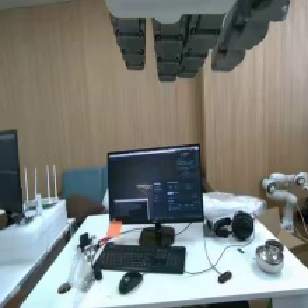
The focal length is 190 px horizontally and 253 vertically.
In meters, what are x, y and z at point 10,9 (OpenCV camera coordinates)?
(-1.982, -1.510, 2.671)

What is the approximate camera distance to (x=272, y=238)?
0.997m

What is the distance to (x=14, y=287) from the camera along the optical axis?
2.874 feet

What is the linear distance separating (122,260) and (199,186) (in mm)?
496

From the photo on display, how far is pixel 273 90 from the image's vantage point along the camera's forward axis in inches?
100.89

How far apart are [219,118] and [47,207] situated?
6.933ft

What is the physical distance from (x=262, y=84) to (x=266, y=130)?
1.555 ft

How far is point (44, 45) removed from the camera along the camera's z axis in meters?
2.690

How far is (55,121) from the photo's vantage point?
108.21 inches

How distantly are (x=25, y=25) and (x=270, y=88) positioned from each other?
11.300 ft

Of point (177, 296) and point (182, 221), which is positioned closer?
point (177, 296)

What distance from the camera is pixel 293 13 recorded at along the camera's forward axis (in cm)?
251.1

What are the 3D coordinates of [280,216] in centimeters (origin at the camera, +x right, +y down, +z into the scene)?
(178.8, 66.2, 265.5)

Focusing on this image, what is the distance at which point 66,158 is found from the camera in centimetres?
277.5

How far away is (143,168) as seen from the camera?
1.105 meters

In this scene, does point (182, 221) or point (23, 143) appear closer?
point (182, 221)

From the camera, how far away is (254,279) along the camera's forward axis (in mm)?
780

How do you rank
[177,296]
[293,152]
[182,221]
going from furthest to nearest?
[293,152] → [182,221] → [177,296]

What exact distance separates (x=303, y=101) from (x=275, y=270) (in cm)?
258.0

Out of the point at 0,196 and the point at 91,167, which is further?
the point at 91,167

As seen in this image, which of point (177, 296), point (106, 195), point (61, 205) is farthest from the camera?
point (106, 195)

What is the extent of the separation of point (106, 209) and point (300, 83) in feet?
9.434

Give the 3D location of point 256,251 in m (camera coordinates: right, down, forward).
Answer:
(0.462, 0.329, 0.848)
